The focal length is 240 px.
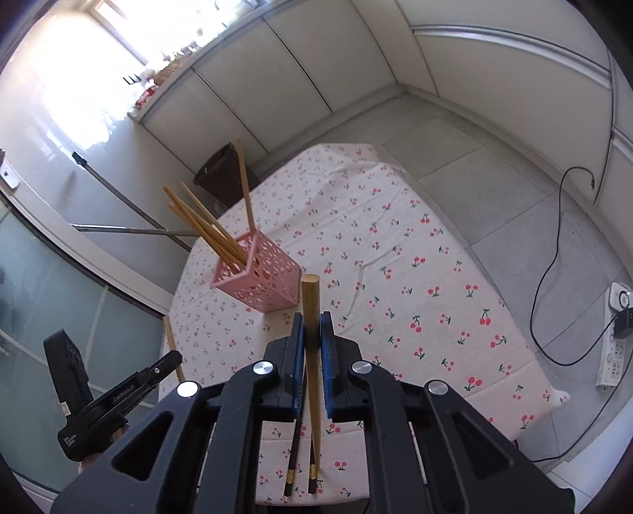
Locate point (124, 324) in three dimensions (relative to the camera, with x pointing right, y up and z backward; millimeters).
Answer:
(-457, -153, -450)

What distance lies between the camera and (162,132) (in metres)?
0.95

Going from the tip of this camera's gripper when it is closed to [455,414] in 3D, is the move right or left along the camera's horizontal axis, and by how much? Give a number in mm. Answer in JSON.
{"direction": "right", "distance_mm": 41}

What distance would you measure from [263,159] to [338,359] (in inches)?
51.54

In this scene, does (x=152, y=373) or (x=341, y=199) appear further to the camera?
(x=341, y=199)

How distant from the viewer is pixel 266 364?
0.08m

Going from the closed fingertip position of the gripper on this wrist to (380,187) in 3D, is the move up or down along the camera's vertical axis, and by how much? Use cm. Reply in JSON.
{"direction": "up", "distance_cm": 15.5}

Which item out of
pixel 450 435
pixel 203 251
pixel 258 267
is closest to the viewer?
pixel 450 435

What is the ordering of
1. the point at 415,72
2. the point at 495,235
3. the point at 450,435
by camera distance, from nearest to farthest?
the point at 450,435 → the point at 495,235 → the point at 415,72

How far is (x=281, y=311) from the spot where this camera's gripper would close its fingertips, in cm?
22.3

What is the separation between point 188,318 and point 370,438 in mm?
519

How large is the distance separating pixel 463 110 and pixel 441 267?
32.28 inches

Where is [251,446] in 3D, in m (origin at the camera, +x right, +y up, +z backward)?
(-0.015, -0.046, -0.047)

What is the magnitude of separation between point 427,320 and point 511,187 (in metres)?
0.56

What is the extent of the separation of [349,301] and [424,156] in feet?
2.21

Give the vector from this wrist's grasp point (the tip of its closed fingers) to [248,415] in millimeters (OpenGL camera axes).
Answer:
(-18, -5, 75)

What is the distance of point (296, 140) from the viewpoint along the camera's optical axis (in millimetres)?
1172

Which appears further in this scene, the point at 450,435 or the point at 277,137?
the point at 277,137

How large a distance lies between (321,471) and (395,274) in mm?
245

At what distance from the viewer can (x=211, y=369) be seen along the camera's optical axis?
360 millimetres

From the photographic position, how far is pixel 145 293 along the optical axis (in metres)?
0.54

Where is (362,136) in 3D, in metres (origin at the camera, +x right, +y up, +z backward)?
(0.226, 0.562, -0.980)

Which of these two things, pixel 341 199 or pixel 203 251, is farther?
pixel 203 251

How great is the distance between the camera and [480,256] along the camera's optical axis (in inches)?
18.06

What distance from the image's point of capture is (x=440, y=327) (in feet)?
0.71

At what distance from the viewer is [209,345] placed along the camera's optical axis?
0.39m

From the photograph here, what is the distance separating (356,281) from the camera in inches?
11.93
